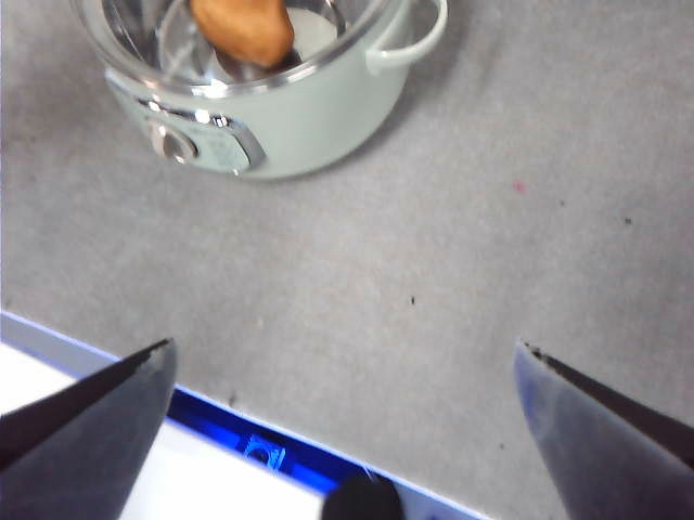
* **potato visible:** Yes.
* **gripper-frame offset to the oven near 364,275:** Not in view.
